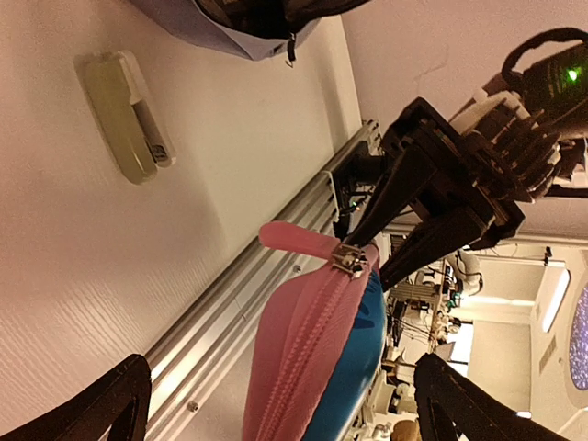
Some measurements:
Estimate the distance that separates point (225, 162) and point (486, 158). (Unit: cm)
25.9 centimeters.
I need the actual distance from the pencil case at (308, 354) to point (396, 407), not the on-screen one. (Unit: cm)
104.5 centimeters.
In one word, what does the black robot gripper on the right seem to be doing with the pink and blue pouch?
Grasping
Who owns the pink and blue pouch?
Can't tell from the photo
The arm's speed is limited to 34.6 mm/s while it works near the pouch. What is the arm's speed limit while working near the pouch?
34.6 mm/s
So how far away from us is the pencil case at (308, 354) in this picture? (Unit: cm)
10.7 centimeters.
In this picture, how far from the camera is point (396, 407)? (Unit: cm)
87.9 centimeters.
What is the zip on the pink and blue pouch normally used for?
It is used to open and close the pouch.
